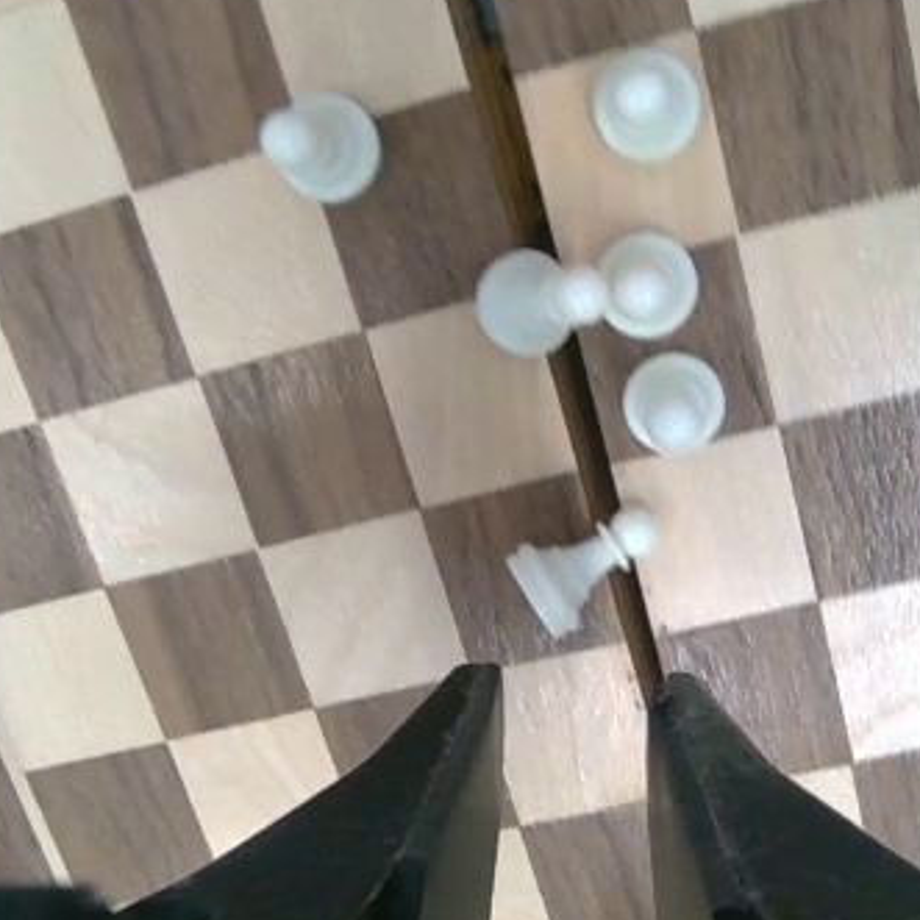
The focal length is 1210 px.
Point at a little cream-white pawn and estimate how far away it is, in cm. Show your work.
Location: (535, 298)
Edge pixels: (484, 331), (582, 268)
Size in the image = sqrt((582 - 484)^2 + (331 - 268)^2) = 117 px
Actual size: about 1.8 cm
Distance = focal length * actual size / size in the image = 1210 * 1.8 / 117 = 18.6 cm
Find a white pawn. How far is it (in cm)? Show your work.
Location: (560, 571)
Edge pixels: (530, 599), (655, 521)
Size in the image = sqrt((655 - 530)^2 + (599 - 521)^2) = 147 px
Actual size: about 2.4 cm
Distance = focal length * actual size / size in the image = 1210 * 2.4 / 147 = 19.8 cm
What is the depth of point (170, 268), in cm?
19.4
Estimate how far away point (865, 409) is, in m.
0.19
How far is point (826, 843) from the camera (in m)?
0.09
